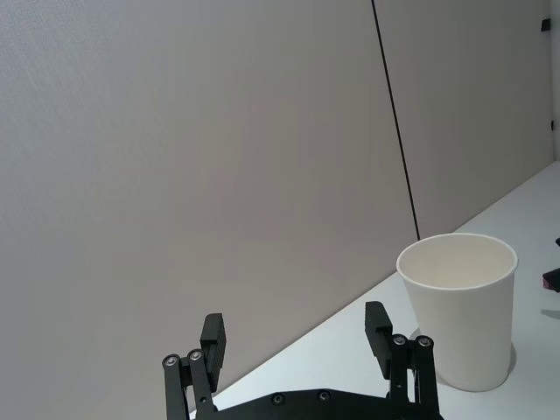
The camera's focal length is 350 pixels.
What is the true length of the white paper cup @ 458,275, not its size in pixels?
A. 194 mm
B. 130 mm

B.

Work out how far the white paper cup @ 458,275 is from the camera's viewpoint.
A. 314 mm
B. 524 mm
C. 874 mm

A.

